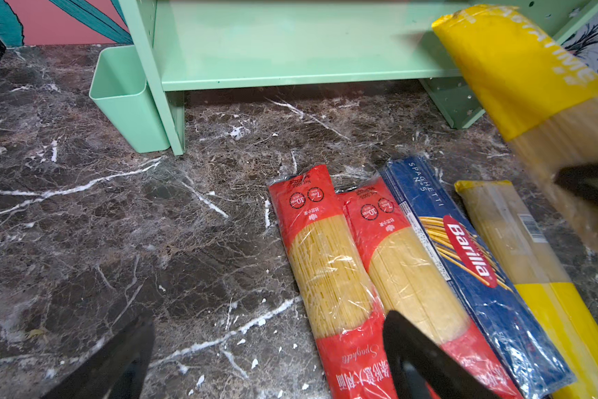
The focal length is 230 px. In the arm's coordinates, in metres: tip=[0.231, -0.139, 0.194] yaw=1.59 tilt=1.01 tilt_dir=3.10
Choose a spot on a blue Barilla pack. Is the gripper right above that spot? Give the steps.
Blue Barilla pack: at (534, 363)
Spot straight below the gripper: (247, 335)
Gap right in the image ≈ 0.281 m
Gap up in the image ≈ -0.025 m
Image right, in the arm's axes = (cos(yaw), sin(yaw)) = (cos(1.59), sin(1.59)) = (-0.019, 1.000)
Image up, in the arm's axes = (-sin(yaw), cos(yaw)) = (-1.000, -0.019)
Move = gap right × image right + gap up × image up = 0.281 × (-0.019, 1.000) + (-0.025) × (-1.000, -0.019) = (0.020, 0.281) m
Goal = tip + move = (0.231, -0.139) + (0.020, 0.281) = (0.251, 0.142) m
Distance to move = √(0.020² + 0.281²) = 0.282 m
Lined up (within 0.02 m)? 0.282 ≥ 0.02, so no
